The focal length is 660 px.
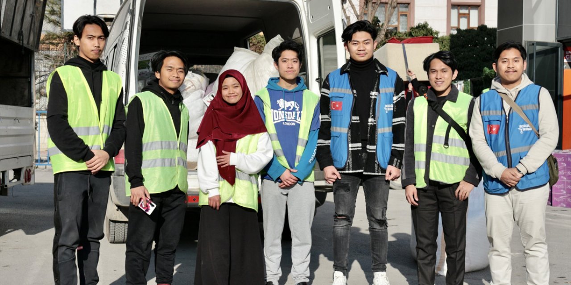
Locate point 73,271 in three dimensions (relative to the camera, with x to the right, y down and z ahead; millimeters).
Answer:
(-1298, 795, 4066)

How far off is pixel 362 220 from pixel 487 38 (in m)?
21.0

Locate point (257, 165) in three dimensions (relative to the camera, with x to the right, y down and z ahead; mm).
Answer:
(-184, 151, 4367)

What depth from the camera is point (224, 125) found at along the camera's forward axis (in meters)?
4.32

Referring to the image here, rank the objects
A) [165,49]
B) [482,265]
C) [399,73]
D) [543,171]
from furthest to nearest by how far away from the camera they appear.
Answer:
1. [399,73]
2. [165,49]
3. [482,265]
4. [543,171]

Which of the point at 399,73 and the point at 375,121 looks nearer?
the point at 375,121

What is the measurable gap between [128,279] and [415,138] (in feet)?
7.15

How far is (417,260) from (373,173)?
2.22ft

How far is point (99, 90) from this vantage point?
4191mm

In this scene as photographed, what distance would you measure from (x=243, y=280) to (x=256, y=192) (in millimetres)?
581

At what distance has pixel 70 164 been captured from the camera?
405 cm

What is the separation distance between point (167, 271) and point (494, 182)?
2.25m

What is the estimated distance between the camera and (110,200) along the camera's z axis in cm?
621

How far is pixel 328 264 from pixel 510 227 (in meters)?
2.07

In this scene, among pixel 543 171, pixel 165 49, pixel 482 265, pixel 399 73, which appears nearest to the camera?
pixel 543 171

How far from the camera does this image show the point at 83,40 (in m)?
4.17

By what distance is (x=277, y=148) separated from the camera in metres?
4.68

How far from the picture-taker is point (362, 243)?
279 inches

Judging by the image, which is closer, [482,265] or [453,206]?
[453,206]

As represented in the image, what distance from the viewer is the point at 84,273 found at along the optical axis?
13.8 ft

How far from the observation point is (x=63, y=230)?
13.2ft

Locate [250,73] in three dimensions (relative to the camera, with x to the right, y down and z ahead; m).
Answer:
(-0.35, -0.68, 6.52)

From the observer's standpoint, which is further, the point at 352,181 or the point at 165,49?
the point at 165,49
